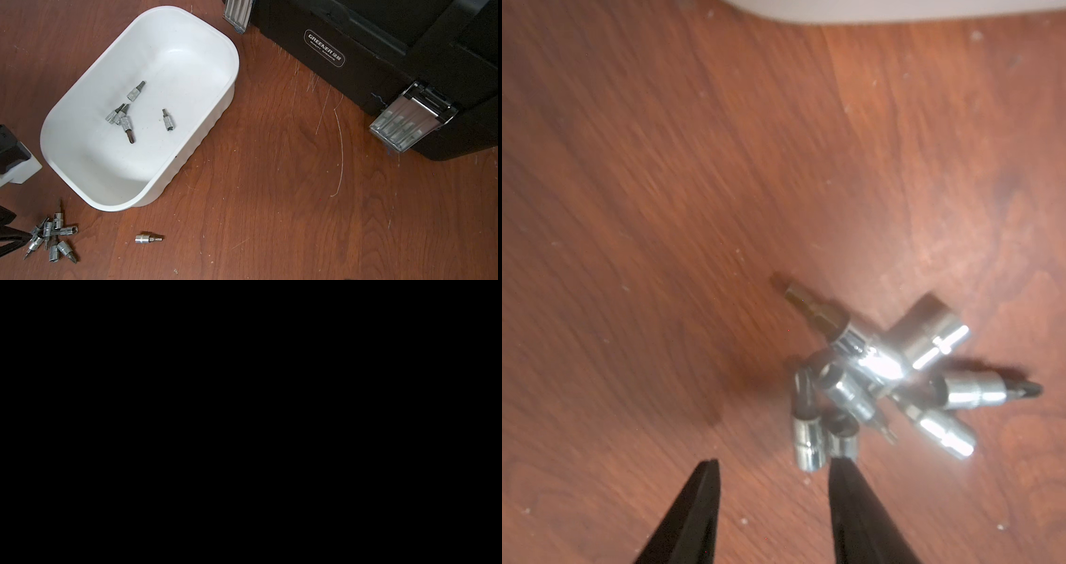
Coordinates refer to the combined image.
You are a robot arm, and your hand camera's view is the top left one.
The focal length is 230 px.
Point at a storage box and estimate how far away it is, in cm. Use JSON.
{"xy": [172, 53], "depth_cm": 36.0}
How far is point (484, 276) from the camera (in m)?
0.255
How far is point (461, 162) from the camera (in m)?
0.285
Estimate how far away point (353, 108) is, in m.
0.313
